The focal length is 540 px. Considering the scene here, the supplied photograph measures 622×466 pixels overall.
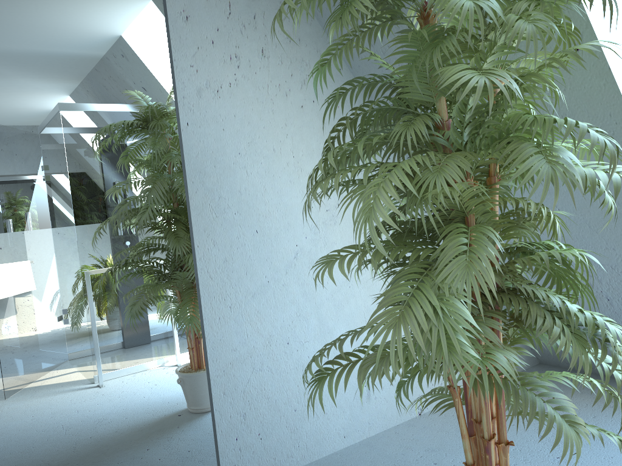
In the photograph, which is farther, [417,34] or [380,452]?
[380,452]

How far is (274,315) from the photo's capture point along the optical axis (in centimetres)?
236

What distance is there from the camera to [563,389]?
2.99 meters

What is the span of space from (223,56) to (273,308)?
1.09m

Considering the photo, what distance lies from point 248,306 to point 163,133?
31.2 inches

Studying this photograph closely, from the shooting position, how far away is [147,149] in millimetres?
2076

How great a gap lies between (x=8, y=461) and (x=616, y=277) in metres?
2.60

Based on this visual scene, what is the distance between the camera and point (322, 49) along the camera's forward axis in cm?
254

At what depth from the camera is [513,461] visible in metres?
2.28

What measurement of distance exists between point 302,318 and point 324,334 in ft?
0.49

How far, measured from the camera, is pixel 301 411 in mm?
2432

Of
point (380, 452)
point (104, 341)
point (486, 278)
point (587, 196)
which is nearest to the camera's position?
point (486, 278)

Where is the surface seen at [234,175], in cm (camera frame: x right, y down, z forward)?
(-32, -24, 227)

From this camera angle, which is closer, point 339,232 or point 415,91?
point 415,91

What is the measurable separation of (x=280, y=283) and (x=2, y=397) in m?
1.12

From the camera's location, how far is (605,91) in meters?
1.91

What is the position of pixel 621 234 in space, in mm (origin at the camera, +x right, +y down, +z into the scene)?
(1336, 7, 2316)

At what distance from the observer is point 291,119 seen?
95.6 inches

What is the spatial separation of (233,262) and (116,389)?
66 cm

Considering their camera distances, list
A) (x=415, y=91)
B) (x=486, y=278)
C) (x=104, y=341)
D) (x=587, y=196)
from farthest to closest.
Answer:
1. (x=587, y=196)
2. (x=104, y=341)
3. (x=415, y=91)
4. (x=486, y=278)

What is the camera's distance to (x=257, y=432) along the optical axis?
230cm

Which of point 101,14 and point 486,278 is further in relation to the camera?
point 101,14

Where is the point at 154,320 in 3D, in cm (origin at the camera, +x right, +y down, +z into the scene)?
(-60, 34, 208)
